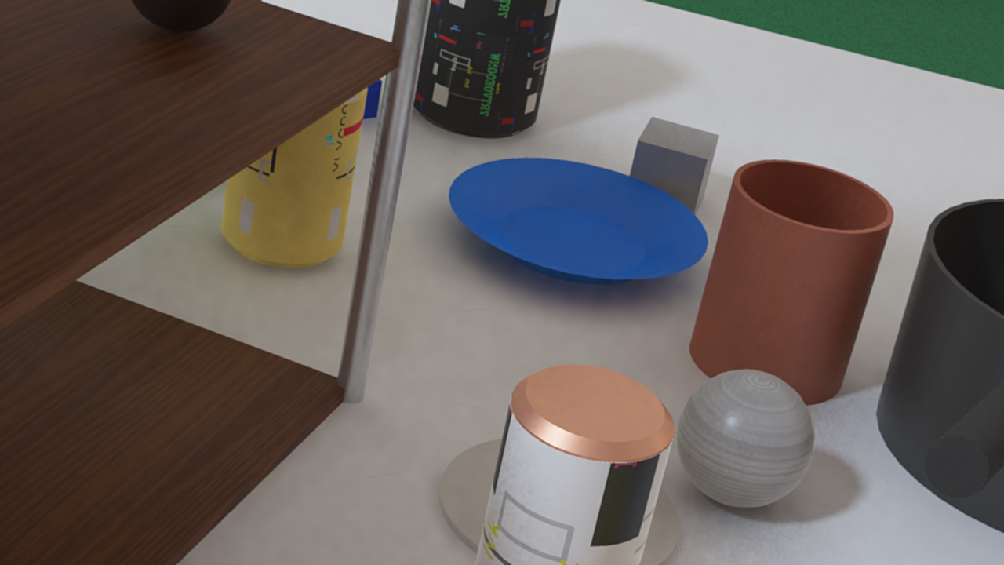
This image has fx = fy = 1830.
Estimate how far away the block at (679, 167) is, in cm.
102.2
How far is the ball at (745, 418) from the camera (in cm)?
75.6
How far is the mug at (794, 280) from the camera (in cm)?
85.9
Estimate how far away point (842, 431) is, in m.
0.863
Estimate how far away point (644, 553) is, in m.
0.739
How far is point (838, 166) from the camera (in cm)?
115.5
